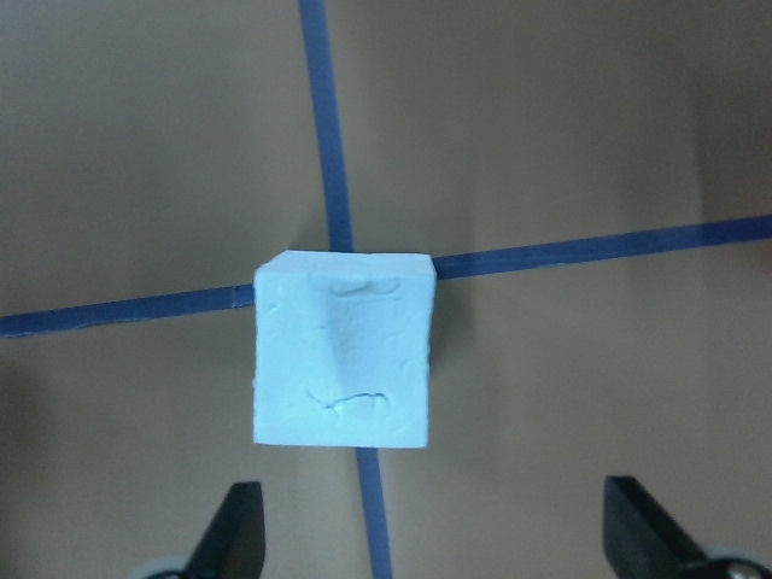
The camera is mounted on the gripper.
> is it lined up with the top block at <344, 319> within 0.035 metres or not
No.
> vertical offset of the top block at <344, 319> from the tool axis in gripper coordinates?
0.045 metres up.
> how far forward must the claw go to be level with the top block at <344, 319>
0.027 metres forward.
